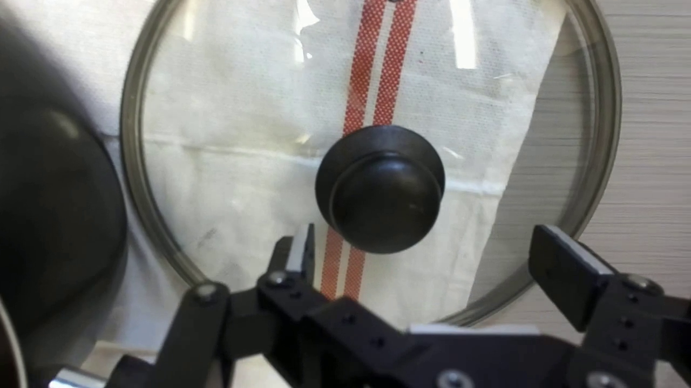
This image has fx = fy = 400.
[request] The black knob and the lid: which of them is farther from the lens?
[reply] lid
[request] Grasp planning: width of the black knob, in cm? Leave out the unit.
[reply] 5.5
